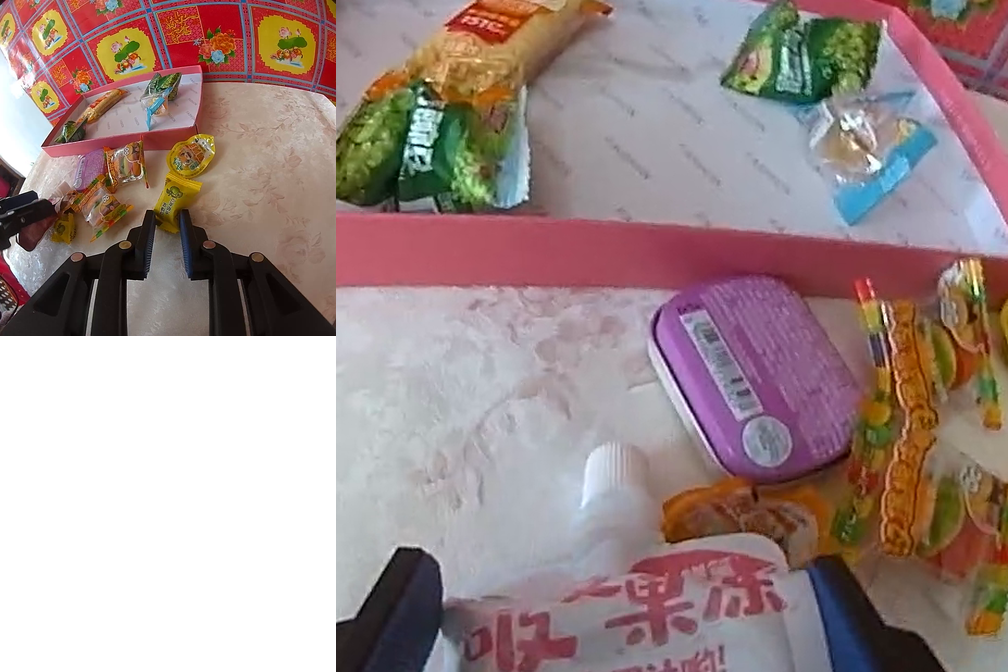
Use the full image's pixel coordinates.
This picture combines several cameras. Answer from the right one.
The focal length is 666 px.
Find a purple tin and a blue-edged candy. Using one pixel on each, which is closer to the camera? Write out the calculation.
Purple tin: pixel (751, 378), depth ~ 16.4 cm
Blue-edged candy: pixel (871, 147), depth ~ 20.8 cm
Depths: 16.4 < 20.8
Closer: purple tin
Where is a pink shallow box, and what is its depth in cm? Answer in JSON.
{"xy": [598, 272], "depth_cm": 18.4}
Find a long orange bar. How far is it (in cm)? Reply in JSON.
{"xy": [491, 40], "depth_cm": 21.2}
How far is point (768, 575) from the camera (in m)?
0.11
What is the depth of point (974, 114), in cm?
23.7
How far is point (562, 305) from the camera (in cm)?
18.6
